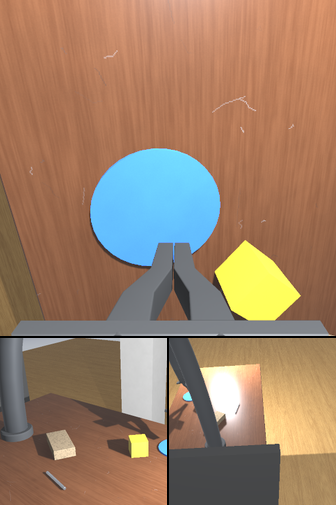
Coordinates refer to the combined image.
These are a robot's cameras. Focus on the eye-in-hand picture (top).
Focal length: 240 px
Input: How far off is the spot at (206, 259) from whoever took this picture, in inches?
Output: roughly 7.9 in
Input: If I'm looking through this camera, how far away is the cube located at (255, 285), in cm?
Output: roughly 16.7 cm
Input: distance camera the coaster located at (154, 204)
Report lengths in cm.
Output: roughly 17.5 cm
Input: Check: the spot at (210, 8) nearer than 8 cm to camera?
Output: no
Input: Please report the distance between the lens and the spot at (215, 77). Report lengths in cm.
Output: roughly 15.6 cm
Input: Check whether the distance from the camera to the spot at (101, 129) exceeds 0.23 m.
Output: no
